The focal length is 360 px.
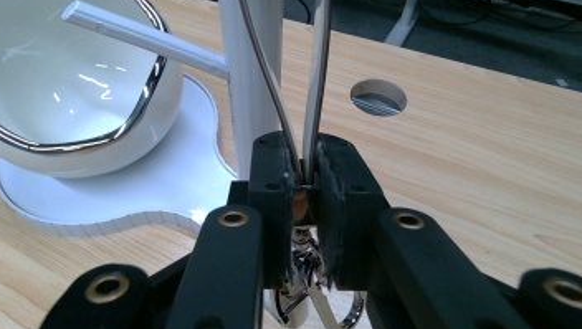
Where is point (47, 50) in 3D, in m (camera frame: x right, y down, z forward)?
(-0.170, -0.080, 0.237)

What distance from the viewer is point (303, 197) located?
0.313 feet

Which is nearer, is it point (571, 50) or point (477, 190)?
point (477, 190)

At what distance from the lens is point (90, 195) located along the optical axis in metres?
0.235

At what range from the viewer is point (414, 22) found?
1567 millimetres

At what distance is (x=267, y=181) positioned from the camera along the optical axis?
0.083 meters

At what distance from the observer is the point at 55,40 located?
0.772 feet

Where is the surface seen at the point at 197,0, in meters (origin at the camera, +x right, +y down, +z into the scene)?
(-0.114, -0.200, 0.426)

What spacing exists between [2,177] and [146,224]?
0.367 ft

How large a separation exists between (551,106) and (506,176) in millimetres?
103

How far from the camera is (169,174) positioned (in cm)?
24.8

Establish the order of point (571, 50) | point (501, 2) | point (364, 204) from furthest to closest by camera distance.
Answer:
point (501, 2) → point (571, 50) → point (364, 204)

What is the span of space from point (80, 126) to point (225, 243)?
0.796 feet

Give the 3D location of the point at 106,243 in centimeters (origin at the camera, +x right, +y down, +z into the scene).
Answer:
(-12.0, 5.2, 22.9)

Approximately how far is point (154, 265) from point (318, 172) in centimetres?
16.5

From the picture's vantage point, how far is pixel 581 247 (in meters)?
0.241

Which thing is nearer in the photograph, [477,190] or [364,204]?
[364,204]

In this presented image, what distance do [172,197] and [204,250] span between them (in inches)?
7.25

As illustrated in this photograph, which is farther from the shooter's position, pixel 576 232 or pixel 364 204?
pixel 576 232

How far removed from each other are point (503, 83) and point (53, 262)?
39.3cm

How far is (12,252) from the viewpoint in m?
0.223

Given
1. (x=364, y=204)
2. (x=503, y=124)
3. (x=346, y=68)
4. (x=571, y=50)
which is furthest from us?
(x=571, y=50)

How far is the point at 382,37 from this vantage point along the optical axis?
5.056ft
